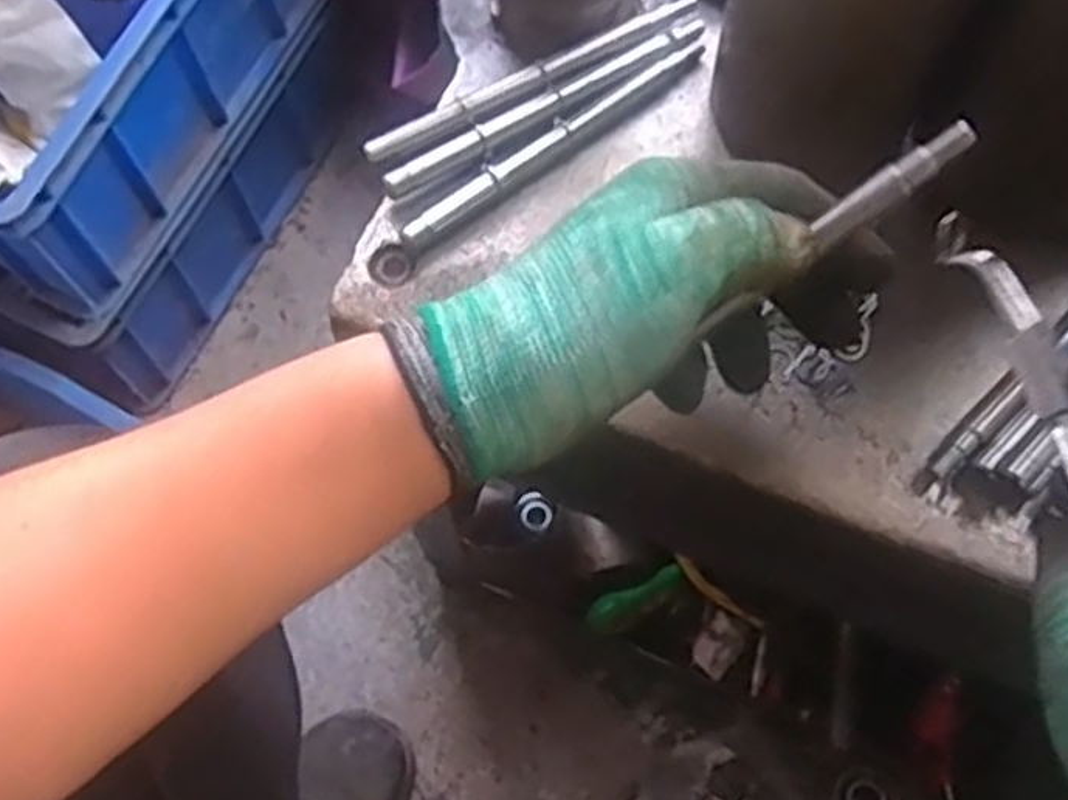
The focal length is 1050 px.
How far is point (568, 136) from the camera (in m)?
0.459
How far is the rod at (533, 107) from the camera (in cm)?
46.5
